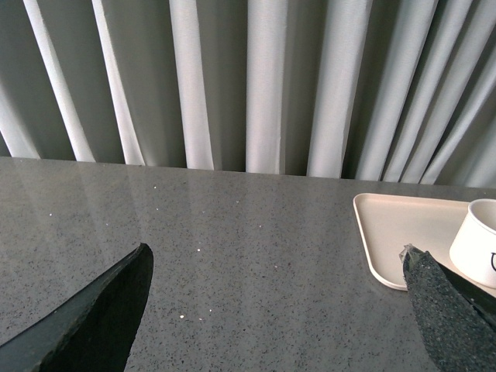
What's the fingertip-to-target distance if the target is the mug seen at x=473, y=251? Distance is 39.3 cm.
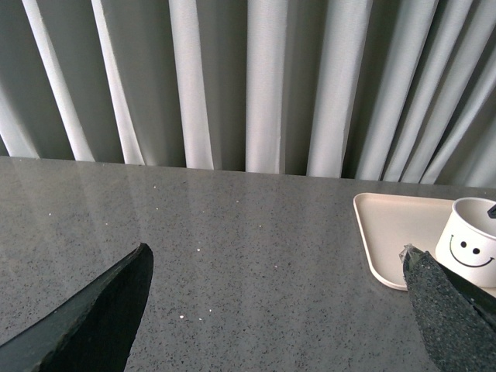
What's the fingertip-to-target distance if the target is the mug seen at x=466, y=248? Distance is 39.1 cm.
